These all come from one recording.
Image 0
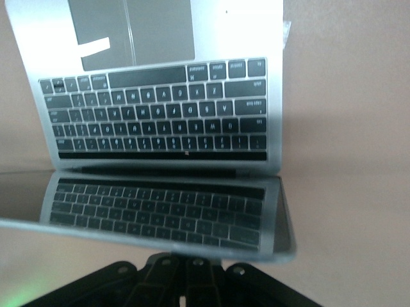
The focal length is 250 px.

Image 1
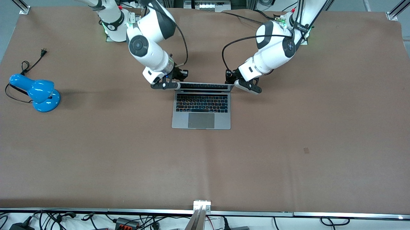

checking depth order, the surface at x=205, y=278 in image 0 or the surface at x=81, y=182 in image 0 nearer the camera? That's the surface at x=205, y=278 in image 0.
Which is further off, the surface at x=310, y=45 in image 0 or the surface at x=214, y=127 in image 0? The surface at x=214, y=127 in image 0 is further.
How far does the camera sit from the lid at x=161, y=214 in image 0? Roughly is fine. Maybe 21 centimeters.
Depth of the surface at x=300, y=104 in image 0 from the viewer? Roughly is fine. 24 centimeters or so.
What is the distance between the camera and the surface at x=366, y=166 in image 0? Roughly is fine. Roughly 25 centimeters from the viewpoint.
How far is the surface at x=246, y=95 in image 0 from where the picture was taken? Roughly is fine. The depth is 25 centimeters.
